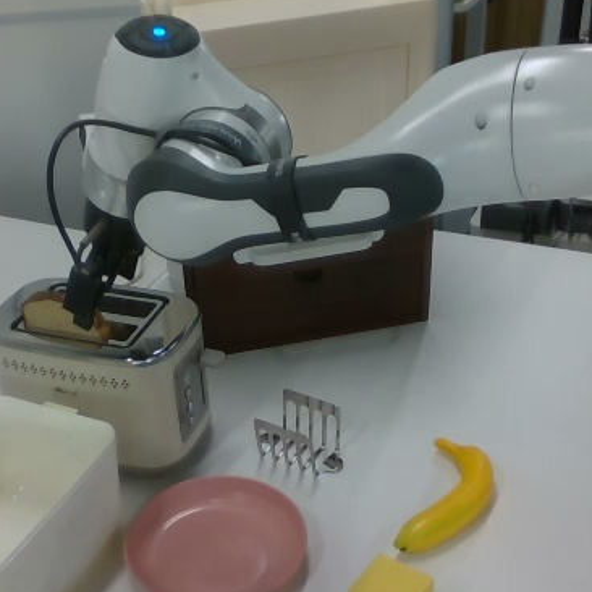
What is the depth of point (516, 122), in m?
0.68
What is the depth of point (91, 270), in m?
0.97
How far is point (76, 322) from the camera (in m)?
1.04
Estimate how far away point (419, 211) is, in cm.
72.0
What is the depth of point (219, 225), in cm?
77.0
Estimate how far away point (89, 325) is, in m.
1.05
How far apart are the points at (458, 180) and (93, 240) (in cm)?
39.5
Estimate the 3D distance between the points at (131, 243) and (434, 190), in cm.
35.1
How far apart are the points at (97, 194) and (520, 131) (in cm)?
39.8
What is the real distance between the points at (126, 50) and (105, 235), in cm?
20.6
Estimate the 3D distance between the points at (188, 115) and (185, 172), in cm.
10.0
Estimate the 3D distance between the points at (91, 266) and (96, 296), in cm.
4.6
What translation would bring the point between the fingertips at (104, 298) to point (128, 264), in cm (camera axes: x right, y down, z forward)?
2.6, -3.8, 1.3
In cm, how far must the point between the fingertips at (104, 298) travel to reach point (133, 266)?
4.9
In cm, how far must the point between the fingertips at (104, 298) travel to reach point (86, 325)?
5.2
